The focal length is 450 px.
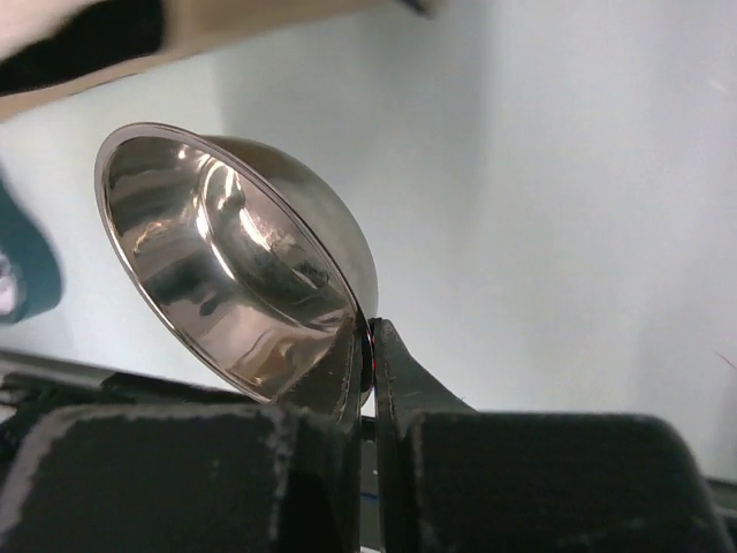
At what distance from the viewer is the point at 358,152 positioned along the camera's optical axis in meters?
0.268

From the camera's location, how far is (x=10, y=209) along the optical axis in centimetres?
39.2

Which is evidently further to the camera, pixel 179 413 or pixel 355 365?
pixel 355 365

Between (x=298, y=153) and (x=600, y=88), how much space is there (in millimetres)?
170

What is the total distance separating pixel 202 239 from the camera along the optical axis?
7.34 inches

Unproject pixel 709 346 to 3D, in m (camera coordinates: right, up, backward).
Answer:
(0.180, -0.036, -0.238)

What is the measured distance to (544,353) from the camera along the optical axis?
27.4 centimetres

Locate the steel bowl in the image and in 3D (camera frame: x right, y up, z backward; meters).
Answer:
(230,265), at (-0.061, 0.006, -0.192)

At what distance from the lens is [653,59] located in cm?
20.1

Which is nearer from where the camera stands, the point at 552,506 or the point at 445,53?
the point at 552,506

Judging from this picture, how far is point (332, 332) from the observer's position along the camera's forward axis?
183 mm

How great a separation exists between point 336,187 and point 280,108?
0.192 feet

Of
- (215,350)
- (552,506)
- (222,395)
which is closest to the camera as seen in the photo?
(552,506)

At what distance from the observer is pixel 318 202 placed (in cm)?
13.8

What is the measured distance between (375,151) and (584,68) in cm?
11.4

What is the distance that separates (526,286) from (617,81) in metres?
0.113

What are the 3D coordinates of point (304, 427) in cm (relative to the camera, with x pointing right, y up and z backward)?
(-0.6, -1.2, -3.7)

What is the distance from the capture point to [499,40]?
8.66 inches
